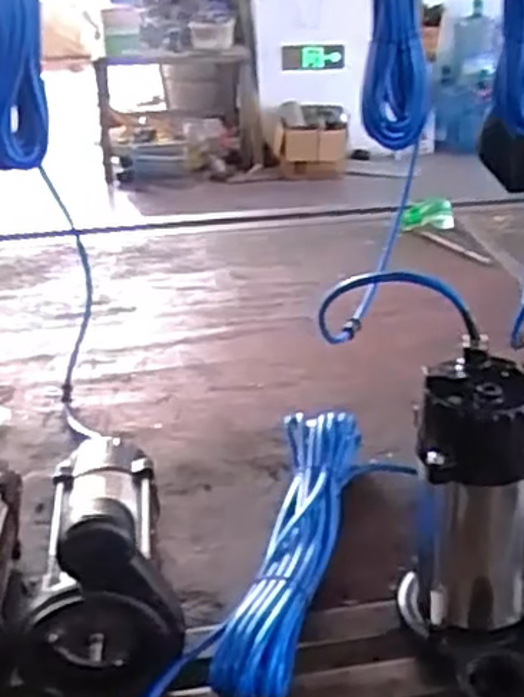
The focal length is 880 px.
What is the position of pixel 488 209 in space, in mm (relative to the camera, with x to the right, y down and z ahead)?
(429, -262, 1636)

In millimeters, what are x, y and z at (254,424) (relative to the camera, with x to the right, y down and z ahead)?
(-8, 84, 1008)

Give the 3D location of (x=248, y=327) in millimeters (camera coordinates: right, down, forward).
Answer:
(-19, -31, 1247)

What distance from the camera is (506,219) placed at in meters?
1.576

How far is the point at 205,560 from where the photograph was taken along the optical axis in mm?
831

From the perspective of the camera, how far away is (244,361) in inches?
45.27

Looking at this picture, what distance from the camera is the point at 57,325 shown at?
1.272 m

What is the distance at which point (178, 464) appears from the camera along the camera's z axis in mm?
950

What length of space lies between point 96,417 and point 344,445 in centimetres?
30.7

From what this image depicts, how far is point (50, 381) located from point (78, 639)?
0.488 metres

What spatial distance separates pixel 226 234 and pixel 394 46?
2.668ft

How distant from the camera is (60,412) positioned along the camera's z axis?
1072 millimetres

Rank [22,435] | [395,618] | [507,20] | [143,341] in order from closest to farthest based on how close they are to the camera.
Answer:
[395,618] < [507,20] < [22,435] < [143,341]

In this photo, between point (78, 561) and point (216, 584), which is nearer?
point (78, 561)

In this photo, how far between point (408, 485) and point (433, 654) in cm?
21.5

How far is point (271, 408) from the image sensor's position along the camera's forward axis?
1042 mm

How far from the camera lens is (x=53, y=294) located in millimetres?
1366

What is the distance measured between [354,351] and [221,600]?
17.89 inches

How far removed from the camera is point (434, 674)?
2.242ft

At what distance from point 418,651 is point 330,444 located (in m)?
0.271

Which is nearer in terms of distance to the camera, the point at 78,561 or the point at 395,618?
the point at 78,561

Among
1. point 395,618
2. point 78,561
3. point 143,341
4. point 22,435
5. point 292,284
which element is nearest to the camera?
point 78,561

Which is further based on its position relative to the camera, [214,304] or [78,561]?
[214,304]
